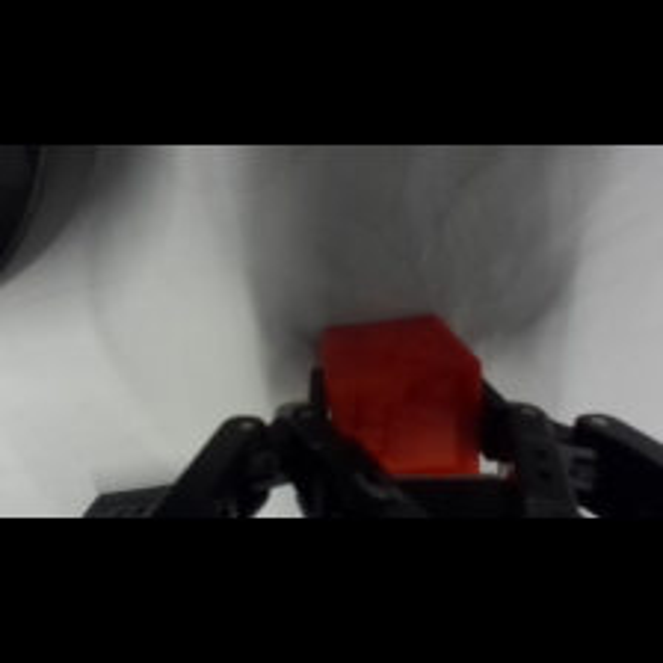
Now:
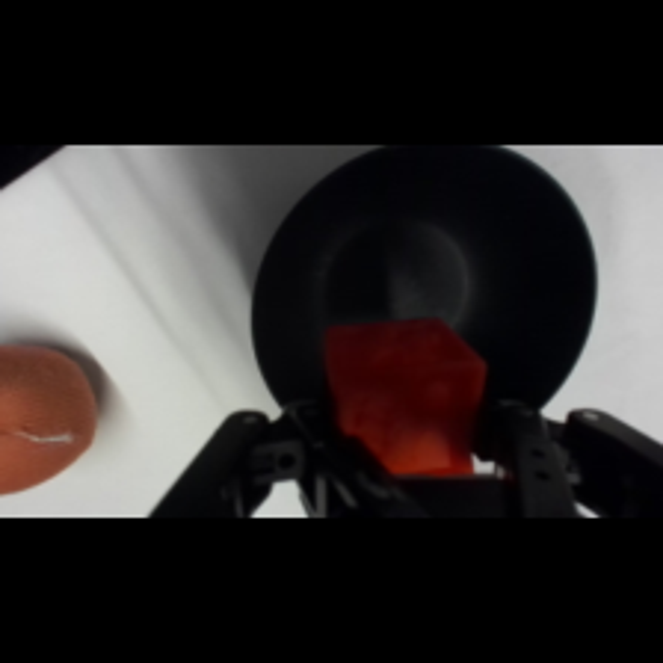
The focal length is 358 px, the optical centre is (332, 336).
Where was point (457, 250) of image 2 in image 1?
out of view
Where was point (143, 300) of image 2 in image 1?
out of view
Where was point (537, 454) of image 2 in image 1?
on the gripper
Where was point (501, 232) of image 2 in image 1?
out of view
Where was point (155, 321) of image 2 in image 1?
out of view
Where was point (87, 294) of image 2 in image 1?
out of view
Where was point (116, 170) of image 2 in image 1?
out of view
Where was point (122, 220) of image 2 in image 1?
out of view
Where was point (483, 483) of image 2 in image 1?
on the gripper
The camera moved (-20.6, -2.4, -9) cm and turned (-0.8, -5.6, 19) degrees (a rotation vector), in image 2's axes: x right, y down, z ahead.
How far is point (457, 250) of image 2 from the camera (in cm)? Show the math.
In image 1: out of view, so can't triangulate
Estimated depth ≈ 22.7 cm
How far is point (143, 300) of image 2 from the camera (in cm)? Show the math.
In image 1: out of view, so can't triangulate
Estimated depth ≈ 23.9 cm
